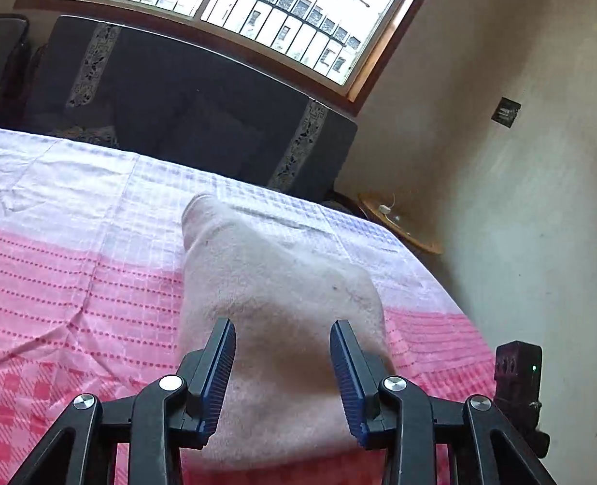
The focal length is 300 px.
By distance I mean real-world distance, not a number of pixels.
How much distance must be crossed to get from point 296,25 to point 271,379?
1.733 metres

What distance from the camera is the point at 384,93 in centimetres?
149.2

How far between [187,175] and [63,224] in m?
0.257

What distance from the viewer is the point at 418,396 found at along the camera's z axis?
7.1 centimetres

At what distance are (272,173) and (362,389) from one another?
1311mm

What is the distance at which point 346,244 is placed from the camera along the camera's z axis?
1.893 ft

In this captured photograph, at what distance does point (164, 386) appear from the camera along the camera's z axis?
0.229 feet

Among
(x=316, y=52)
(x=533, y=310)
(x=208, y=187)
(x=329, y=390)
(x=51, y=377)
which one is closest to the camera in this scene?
(x=51, y=377)

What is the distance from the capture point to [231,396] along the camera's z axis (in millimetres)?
156

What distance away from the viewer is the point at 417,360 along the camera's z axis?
1.207 feet

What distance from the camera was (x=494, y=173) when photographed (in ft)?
4.580

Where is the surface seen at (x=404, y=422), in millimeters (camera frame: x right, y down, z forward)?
(27, 45, 61)

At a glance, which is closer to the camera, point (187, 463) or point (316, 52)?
point (187, 463)

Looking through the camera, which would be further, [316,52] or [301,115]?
[316,52]

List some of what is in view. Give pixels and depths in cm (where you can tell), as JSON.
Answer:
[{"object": "dark sofa", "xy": [193, 106], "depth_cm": 100.5}, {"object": "small round wooden table", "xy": [401, 227], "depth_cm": 130.3}, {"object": "green light", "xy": [534, 368]}]

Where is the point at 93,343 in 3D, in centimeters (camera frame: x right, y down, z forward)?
(-15.3, 7.6, 17.5)

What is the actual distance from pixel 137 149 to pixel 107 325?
1054 millimetres

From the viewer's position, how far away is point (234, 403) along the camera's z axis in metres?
0.154
